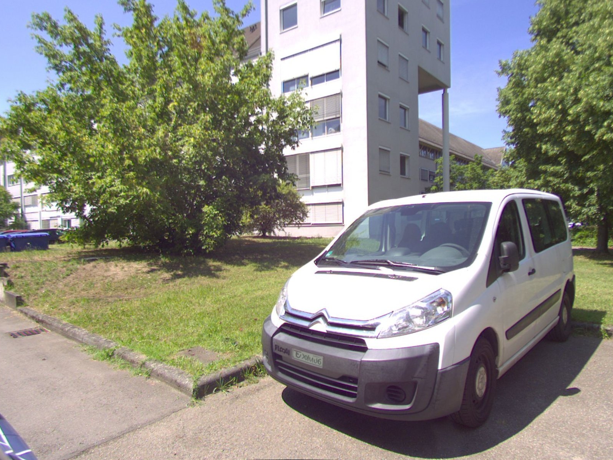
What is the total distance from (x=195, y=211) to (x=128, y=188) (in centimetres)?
279

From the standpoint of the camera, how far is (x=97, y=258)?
33.8ft

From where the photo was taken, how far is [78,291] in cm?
786

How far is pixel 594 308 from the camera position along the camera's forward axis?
6.08m

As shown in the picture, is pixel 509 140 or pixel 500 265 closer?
pixel 500 265

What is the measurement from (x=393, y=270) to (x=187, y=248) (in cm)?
981

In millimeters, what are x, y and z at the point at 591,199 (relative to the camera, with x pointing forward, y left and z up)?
(14710, -10720, 1109)

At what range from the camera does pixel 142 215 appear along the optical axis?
11281 millimetres

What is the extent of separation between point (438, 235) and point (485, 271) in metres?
2.73

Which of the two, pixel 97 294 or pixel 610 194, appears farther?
pixel 610 194

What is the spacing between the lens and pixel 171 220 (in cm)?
1020

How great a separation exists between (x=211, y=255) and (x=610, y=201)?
1406 centimetres

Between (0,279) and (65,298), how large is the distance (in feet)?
6.34

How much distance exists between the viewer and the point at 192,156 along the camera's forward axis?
9.87m

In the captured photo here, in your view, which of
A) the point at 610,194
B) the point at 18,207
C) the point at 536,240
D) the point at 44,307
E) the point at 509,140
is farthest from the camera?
the point at 18,207

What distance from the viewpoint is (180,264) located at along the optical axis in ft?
31.6

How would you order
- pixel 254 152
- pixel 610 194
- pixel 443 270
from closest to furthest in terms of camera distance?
1. pixel 443 270
2. pixel 254 152
3. pixel 610 194

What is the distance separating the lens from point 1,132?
10237 mm

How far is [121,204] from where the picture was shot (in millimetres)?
9670

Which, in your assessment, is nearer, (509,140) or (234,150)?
(234,150)

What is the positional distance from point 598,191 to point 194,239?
14495 mm

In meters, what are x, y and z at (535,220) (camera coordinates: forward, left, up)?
(4.02, -2.36, 0.10)

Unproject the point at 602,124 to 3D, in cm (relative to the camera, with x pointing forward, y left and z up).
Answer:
(1025, -776, 269)
